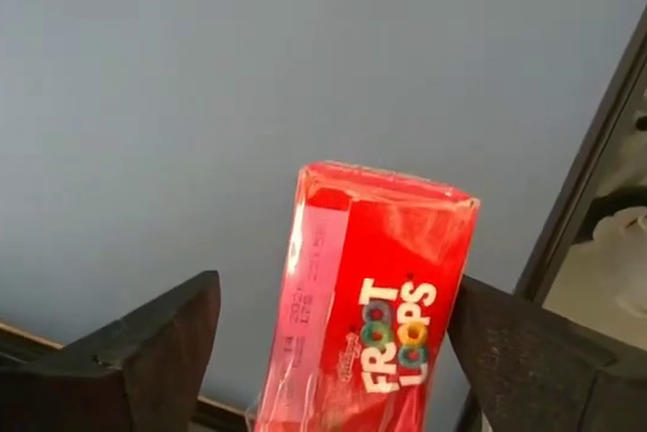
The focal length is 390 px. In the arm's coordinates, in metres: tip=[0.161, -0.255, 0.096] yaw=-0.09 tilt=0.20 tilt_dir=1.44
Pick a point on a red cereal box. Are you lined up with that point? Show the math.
Red cereal box: at (381, 234)
Spot straight below the gripper: (331, 287)
Offset right in the picture ≈ 0.009 m
Offset up in the picture ≈ 0.019 m
Picture right, in the arm's axes = (cos(yaw), sin(yaw)) = (cos(-0.09), sin(-0.09)) = (0.996, -0.090)
Picture up, in the arm's axes = (-sin(yaw), cos(yaw)) = (0.090, 0.996)
Move = offset right · picture right + offset up · picture up = 0.009 · (0.996, -0.090) + 0.019 · (0.090, 0.996) = (0.011, 0.018) m
Target = tip + move = (0.161, -0.255) + (0.011, 0.018) = (0.172, -0.237) m
Length of the move = √(0.011² + 0.018²) = 0.021 m
Lined up (within 0.02 m)? 0.021 ≥ 0.02, so no
